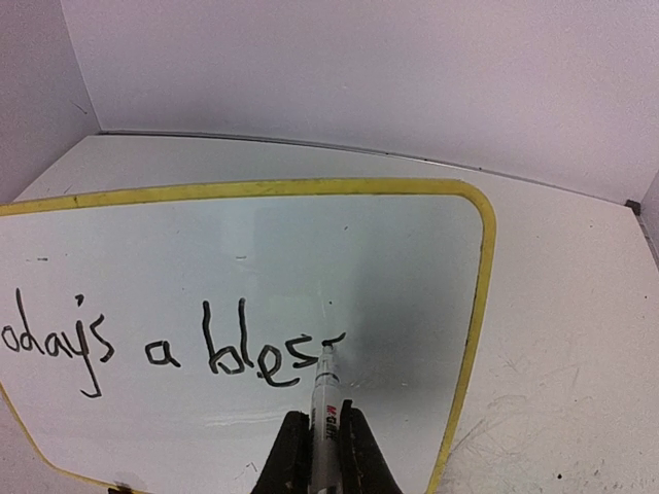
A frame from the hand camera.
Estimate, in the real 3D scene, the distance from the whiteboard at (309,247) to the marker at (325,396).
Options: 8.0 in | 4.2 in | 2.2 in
2.2 in
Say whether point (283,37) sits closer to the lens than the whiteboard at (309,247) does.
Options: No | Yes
No
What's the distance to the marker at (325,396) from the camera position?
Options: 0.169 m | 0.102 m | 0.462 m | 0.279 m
0.102 m
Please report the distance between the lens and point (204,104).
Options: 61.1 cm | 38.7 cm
61.1 cm
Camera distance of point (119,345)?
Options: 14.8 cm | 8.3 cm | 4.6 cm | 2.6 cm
14.8 cm
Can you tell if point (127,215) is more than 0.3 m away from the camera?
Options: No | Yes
No
